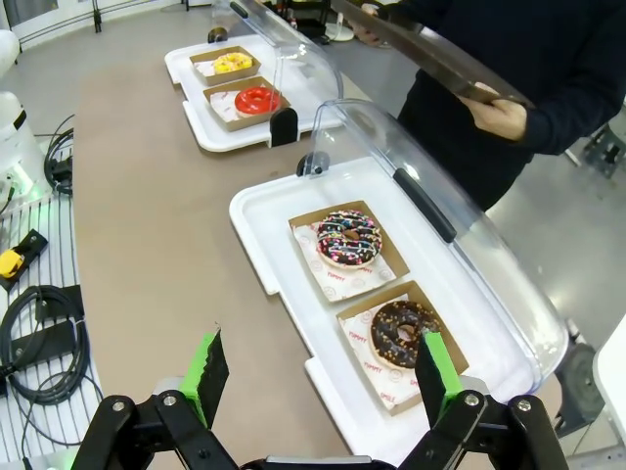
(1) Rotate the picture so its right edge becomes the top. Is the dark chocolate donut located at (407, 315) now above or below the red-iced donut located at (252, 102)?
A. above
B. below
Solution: A. above
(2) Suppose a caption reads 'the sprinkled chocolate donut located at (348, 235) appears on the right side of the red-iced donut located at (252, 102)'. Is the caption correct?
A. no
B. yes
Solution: B. yes
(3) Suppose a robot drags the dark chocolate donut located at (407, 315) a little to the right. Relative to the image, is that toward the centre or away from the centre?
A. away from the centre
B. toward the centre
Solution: A. away from the centre
